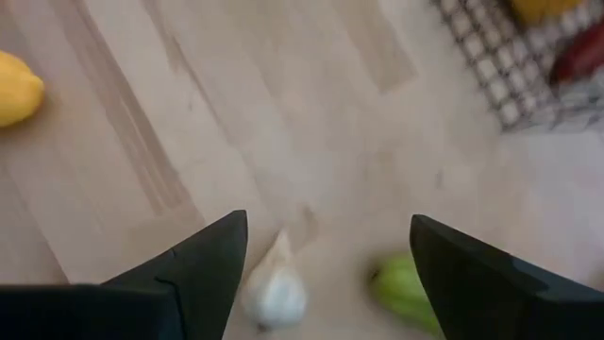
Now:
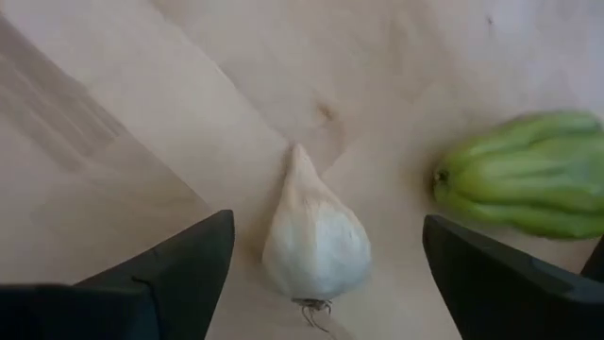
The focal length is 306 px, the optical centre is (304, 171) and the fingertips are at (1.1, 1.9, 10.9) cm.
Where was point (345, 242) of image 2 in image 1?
[286, 293]
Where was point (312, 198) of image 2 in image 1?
[279, 262]
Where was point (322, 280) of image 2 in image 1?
[267, 312]
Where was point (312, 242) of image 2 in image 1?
[268, 286]
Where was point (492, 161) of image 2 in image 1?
[407, 273]
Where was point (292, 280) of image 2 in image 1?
[253, 308]
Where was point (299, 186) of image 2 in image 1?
[276, 254]
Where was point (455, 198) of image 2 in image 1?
[379, 292]
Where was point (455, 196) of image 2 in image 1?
[382, 291]
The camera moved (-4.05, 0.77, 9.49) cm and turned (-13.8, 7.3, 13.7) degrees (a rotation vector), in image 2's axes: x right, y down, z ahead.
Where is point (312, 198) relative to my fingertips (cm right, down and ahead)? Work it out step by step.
In image 1: (279, 262)
Lens distortion: small
With the camera's turn undone = (279, 262) rotated by (13.8, -7.3, -13.7) degrees = (254, 195)
Disparity in x = 254 - 312 = -58 px
Pixels from centre = 254 - 304 = -50 px
Depth = (focal length · move right - pixels from centre · move ahead) / disparity = (306 · (-4.05) - (-50) · 9.49) / (-58) = (-1239.3 - (-474.5)) / (-58) = -764.8 / (-58) = 13.2 cm
Right of the camera = (x - centre x) · depth / focal length = (312 - 304) · 13.2 / 306 = 0.3 cm
Down from the camera = (y - centre y) · depth / focal length = (198 - 171) · 13.2 / 306 = 1.2 cm
From the fingertips = (right, down, depth) - fingertips = (0.3, 1.2, 13.2) - (1.1, 1.9, 10.9) = (-0.8, -0.7, 2.3) cm
Would the fingertips close on that exact spot? no
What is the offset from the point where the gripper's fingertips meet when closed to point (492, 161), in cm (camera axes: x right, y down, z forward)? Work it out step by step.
In image 1: (407, 273)
Lens distortion: small
With the camera's turn undone = (407, 273) rotated by (13.8, -7.3, -13.7) degrees = (373, 174)
Disparity in x = 373 - 492 = -119 px
Pixels from centre = 373 - 304 = 69 px
Depth = (focal length · move right - pixels from centre · move ahead) / disparity = (306 · (-4.05) - 69 · 9.49) / (-119) = (-1239.3 - 654.81) / (-119) = -1894.11 / (-119) = 15.9 cm
Right of the camera = (x - centre x) · depth / focal length = (492 - 304) · 15.9 / 306 = 9.8 cm
Down from the camera = (y - centre y) · depth / focal length = (161 - 171) · 15.9 / 306 = -0.5 cm
From the fingertips = (right, down, depth) - fingertips = (9.8, -0.5, 15.9) - (1.1, 1.9, 10.9) = (8.7, -2.4, 5.0) cm
Would the fingertips close on that exact spot? no
